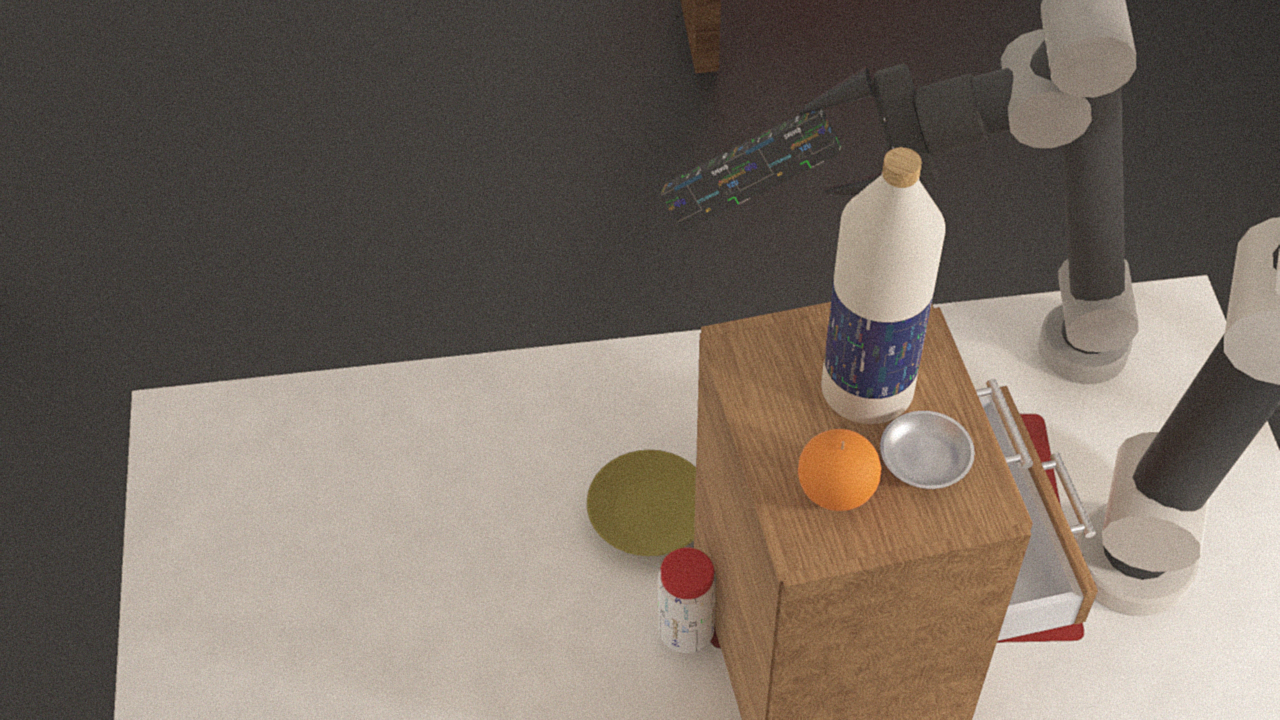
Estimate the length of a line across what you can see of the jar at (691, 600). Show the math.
Actual span ~ 6.0 cm
Edge pixels: (658, 600), (714, 600)
Span in pixels = 714 - 658 = 56 px
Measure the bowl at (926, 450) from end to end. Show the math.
Actual span ~ 8.4 cm
Edge pixels: (881, 450), (973, 450)
Span in pixels = 973 - 881 = 92 px
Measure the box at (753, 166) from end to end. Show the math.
Actual span ~ 20.6 cm
Edge pixels: (669, 208), (832, 127)
Span in pixels = sqrt((832 - 669)**2 + (208 - 127)**2) = 182 px
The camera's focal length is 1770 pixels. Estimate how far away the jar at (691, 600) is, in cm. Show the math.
Depth = focal length * actual span / span in pixels = 1770 * 6.0 / 56 = 189.6 cm
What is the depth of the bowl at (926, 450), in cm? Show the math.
Depth = focal length * actual span / span in pixels = 1770 * 8.4 / 92 = 161.6 cm
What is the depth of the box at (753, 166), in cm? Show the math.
Depth = focal length * actual span / span in pixels = 1770 * 20.6 / 182 = 200.3 cm
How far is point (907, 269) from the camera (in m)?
1.482
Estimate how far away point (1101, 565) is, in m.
2.015
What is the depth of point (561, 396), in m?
2.208
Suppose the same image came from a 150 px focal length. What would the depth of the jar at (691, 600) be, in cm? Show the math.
Depth = focal length * actual span / span in pixels = 150 * 6.0 / 56 = 16.1 cm
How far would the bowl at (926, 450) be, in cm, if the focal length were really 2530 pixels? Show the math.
Depth = focal length * actual span / span in pixels = 2530 * 8.4 / 92 = 231.0 cm
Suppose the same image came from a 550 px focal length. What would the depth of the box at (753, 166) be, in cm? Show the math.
Depth = focal length * actual span / span in pixels = 550 * 20.6 / 182 = 62.3 cm
